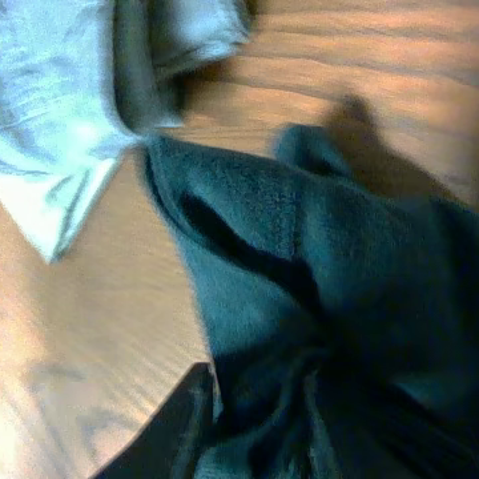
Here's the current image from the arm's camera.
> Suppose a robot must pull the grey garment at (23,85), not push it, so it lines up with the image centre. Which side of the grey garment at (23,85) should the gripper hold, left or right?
Right.
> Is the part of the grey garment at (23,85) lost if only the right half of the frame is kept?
Yes.
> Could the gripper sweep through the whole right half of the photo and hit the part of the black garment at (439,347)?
Yes.
